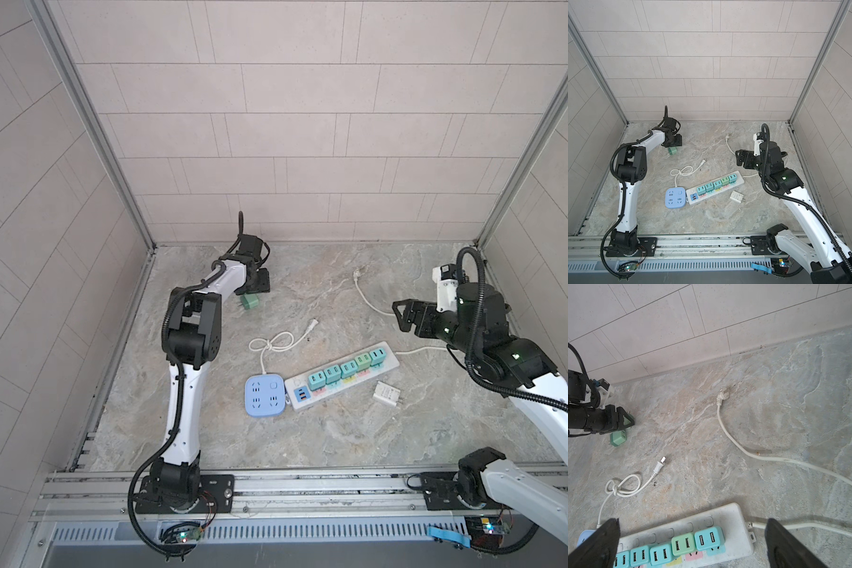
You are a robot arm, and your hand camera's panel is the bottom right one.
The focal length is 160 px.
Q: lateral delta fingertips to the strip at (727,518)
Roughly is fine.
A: 7 cm right
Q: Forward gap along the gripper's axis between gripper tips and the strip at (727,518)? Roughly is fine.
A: 14 cm
